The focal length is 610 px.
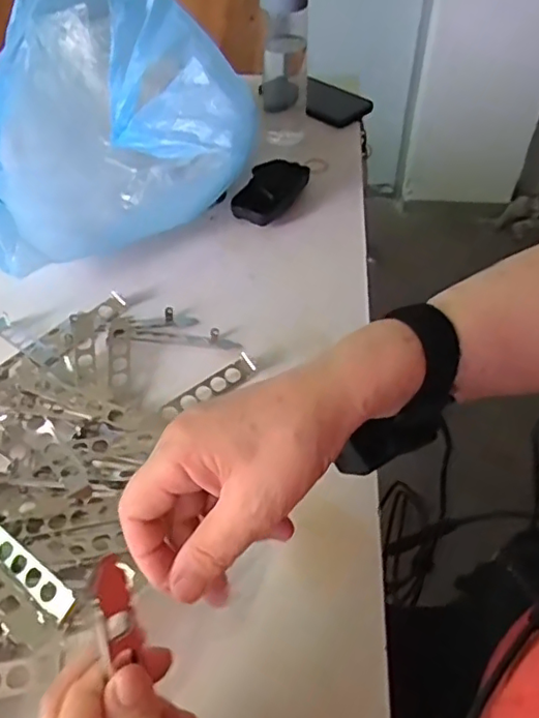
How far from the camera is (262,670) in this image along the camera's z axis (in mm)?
385

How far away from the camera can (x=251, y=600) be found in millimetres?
404

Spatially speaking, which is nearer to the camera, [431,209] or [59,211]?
[59,211]

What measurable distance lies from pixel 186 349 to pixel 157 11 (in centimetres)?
33.1

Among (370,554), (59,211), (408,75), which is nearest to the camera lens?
(370,554)

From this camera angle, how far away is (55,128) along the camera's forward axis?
656 millimetres

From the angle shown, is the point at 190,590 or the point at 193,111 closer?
the point at 190,590

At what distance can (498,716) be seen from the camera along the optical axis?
29.7 cm

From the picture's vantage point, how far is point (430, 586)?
59.5cm

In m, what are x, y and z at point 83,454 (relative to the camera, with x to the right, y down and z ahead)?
(-0.143, 0.073, 0.464)

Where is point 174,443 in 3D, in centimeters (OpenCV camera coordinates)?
(-4.7, 4.2, 30.1)

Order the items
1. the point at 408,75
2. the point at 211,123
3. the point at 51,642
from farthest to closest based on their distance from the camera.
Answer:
the point at 408,75
the point at 211,123
the point at 51,642

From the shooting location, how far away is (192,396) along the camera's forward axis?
1.653 feet

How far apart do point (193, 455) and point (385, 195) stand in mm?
1678

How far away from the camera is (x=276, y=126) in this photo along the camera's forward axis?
0.784 meters

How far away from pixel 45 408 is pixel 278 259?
0.269 m

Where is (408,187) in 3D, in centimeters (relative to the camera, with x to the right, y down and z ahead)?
(38.4, -47.6, 168.7)

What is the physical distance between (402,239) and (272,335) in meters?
1.192

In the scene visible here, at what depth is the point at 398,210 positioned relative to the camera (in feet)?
5.687

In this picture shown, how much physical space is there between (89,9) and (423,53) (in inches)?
46.05

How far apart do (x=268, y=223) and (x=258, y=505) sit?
41.1 centimetres

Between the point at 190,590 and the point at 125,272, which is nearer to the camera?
the point at 190,590

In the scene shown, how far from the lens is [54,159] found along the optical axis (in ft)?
2.110
